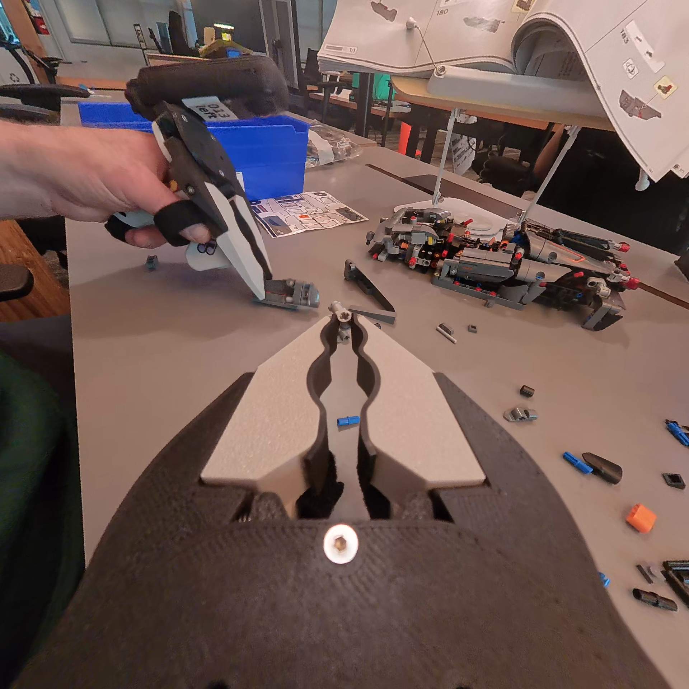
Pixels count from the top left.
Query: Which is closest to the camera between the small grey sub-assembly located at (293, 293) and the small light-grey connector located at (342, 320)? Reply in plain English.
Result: The closer one is the small light-grey connector.
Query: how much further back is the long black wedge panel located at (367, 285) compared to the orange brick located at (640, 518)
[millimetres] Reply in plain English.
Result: Roughly 152mm farther from the camera.
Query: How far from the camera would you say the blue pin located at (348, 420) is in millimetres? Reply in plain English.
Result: I'd estimate 199mm.
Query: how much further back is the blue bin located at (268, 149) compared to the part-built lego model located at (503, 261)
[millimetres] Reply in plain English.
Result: About 143mm.
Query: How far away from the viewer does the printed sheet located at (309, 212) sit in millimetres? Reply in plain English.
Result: The camera is 466mm from the printed sheet located at (309, 212).
